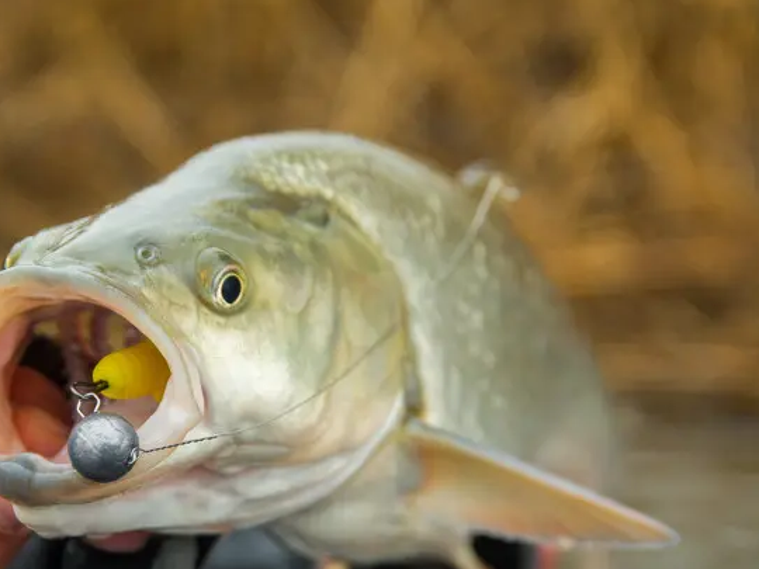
- Tell me how far into the scene the fish at <309, 373> sits, measured from the camera. (Unit: centimeters) Roughly is fine.
- 66 centimeters.
- Tell me the distance between the yellow lure at <134, 373> and the fish at <309, 373>. (Unit: centimeters) Roughly is fine.
- 10 centimeters.
- Is the yellow lure at <134, 373> less than 120 centimeters from the camera? Return a boolean.
- True
